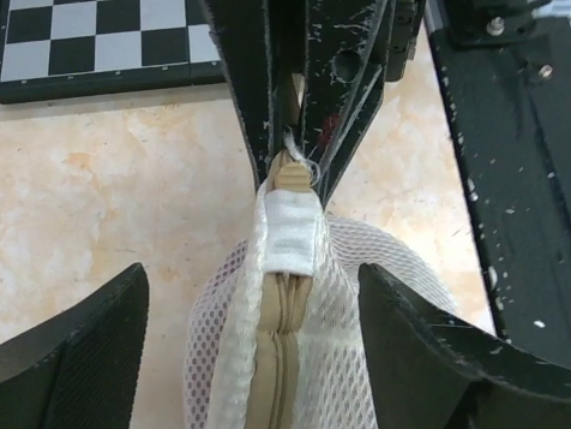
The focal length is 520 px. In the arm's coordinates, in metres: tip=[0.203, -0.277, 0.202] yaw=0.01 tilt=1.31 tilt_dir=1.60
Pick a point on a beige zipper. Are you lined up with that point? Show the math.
Beige zipper: pixel (286, 287)
Going straight down, the gripper lands at: (254, 277)
Offset right in the image ≈ 0.009 m
Offset up in the image ≈ -0.004 m
Image right, in the arm's axes = (cos(yaw), sin(yaw)) = (cos(0.01), sin(0.01)) = (1.000, 0.010)
Image up, in the arm's axes = (-sin(yaw), cos(yaw)) = (-0.010, 1.000)
Move = offset right × image right + offset up × image up = 0.009 × (1.000, 0.010) + (-0.004) × (-0.010, 1.000) = (0.009, -0.004) m
Target = tip + move = (0.203, -0.277) + (0.009, -0.004) = (0.212, -0.281) m
Length of the move = √(0.009² + (-0.004)²) = 0.010 m
Lined up (within 0.02 m)? 0.010 < 0.02, so yes
